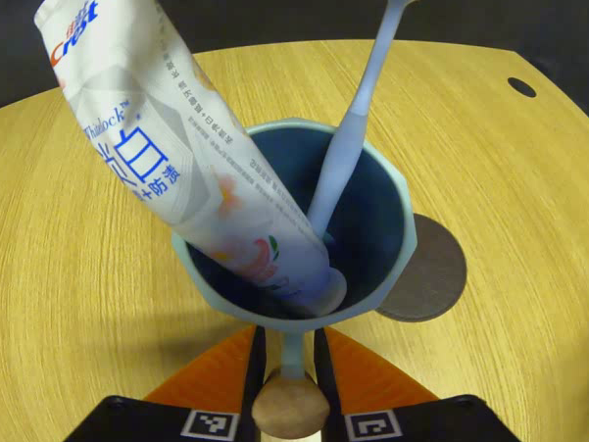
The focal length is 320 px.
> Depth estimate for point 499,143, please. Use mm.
About 285mm
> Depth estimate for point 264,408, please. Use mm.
About 83mm
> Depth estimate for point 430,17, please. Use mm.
About 335mm
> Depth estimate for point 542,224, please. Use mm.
About 234mm
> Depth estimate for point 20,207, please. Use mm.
About 237mm
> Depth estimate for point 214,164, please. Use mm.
About 82mm
